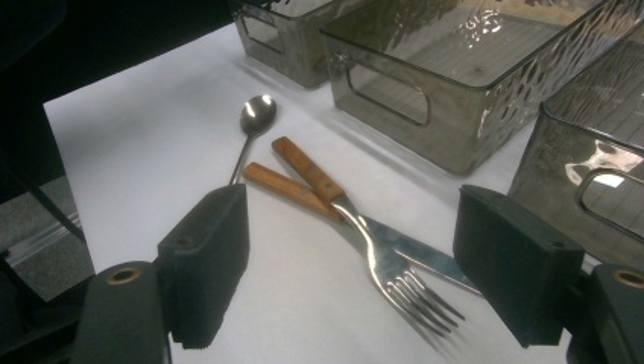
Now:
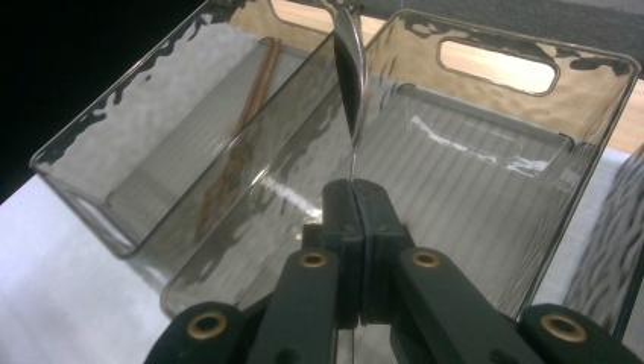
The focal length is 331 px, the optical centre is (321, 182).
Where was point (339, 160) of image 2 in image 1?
[432, 39]
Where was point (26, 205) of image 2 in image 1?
[185, 53]
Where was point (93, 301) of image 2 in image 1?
[230, 95]
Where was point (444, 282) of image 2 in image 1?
on the gripper
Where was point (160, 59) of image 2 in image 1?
out of view
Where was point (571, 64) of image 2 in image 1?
out of view
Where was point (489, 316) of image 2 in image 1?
on the gripper
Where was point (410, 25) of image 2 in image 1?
out of view
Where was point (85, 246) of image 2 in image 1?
[227, 72]
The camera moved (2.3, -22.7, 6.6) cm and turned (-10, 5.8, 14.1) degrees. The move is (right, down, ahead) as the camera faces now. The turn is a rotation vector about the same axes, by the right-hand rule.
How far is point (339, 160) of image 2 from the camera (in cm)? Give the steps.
Match in image 1: (432, 39)
Lens distortion: small
Without the rotation = (432, 39) rotated by (10, -5.8, -14.1) degrees = (357, -52)
Shift in y = -52 - 160 = -212 px
Pixels from centre = -52 - 182 = -234 px
Depth = (focal length * move down - pixels from centre * move ahead) / shift = (331 * (-22.7) - (-234) * 6.6) / (-212) = (-7513.7 - (-1544.4)) / (-212) = -5969.3 / (-212) = 28.2 cm
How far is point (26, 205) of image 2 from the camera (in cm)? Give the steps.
Match in image 1: (185, 53)
Lens distortion: small
Without the rotation = (185, 53) rotated by (10, -5.8, -14.1) degrees = (91, 20)
Shift in y = 20 - 205 = -185 px
Pixels from centre = 20 - 182 = -162 px
Depth = (focal length * move down - pixels from centre * move ahead) / shift = (331 * (-22.7) - (-162) * 6.6) / (-185) = (-7513.7 - (-1069.2)) / (-185) = -6444.5 / (-185) = 34.8 cm
